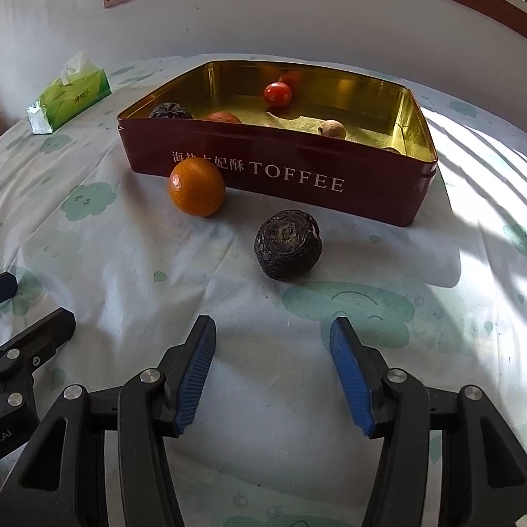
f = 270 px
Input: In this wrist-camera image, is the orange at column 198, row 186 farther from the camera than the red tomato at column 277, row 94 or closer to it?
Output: closer
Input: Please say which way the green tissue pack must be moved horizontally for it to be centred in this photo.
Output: right
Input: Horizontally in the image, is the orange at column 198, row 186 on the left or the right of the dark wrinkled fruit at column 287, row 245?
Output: left
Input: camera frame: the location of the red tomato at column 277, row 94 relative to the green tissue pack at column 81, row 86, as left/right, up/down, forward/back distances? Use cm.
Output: right by 31.1; down by 9.7; back by 3.9
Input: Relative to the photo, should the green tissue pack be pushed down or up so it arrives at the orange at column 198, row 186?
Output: down
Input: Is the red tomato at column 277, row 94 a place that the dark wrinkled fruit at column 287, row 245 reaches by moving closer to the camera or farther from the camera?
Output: farther
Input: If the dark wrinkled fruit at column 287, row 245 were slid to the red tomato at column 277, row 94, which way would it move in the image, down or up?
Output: up
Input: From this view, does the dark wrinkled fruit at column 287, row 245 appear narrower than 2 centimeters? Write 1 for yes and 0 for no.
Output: 0
